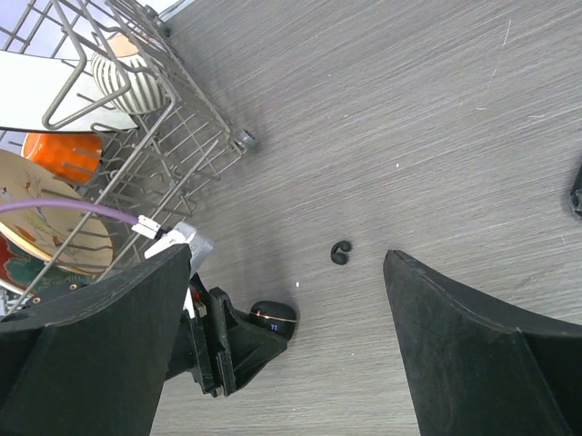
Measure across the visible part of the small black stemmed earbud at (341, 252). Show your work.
Real size ≈ 2.5 cm
Endpoints: (341, 241), (341, 264)
Size in the image = 264 - 241 = 23 px
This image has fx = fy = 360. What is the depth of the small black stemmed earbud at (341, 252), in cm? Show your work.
Depth = focal length · real size / size in the image = 360 · 2.5 / 23 = 39.1 cm
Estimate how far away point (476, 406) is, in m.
0.077
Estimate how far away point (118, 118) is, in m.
0.525
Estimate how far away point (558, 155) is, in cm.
30.9
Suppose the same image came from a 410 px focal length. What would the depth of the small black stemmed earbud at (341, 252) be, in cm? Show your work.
Depth = focal length · real size / size in the image = 410 · 2.5 / 23 = 44.6 cm
